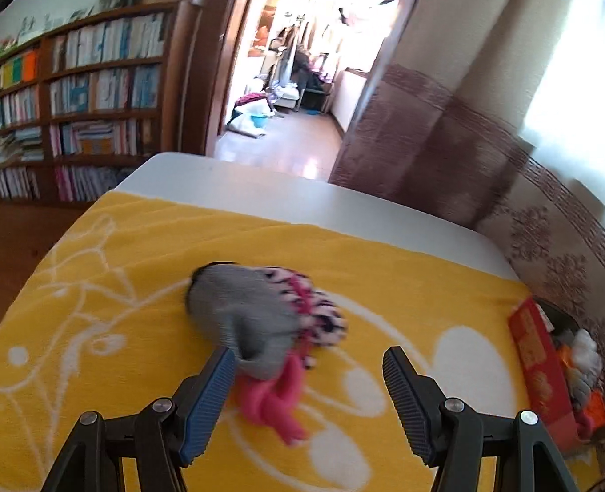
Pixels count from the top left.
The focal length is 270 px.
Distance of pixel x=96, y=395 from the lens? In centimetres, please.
13.0
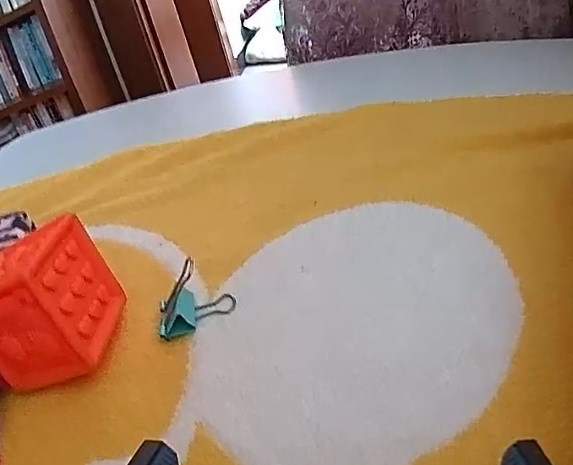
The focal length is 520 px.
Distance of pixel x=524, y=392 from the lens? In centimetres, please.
15.1
